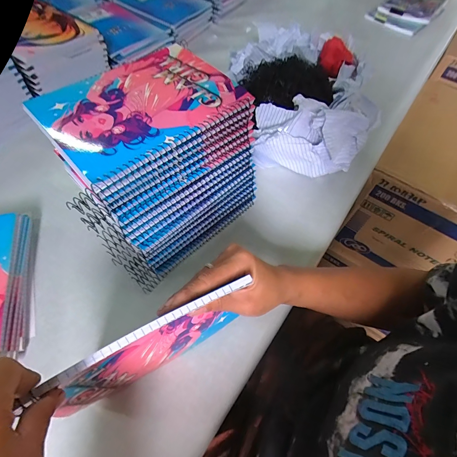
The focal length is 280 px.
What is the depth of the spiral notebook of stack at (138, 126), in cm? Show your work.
Endpoints: (57, 149), (231, 81)
Real size ≈ 20.0 cm
Size in the image = √((231 − 57)² + (149 − 81)²) = 187 px
Distance = focal length × real size / size in the image = 280 × 20.0 / 187 = 29.9 cm
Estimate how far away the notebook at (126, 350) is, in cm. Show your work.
Endpoints: (26, 400), (251, 277)
Real size ≈ 24.7 cm
Size in the image = √((251 − 26)² + (400 − 277)²) = 256 px
Distance = focal length × real size / size in the image = 280 × 24.7 / 256 = 27.0 cm
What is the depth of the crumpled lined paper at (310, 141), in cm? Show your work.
Endpoints: (253, 136), (367, 136)
Real size ≈ 19.4 cm
Size in the image = 367 − 253 = 114 px
Distance = focal length × real size / size in the image = 280 × 19.4 / 114 = 47.6 cm
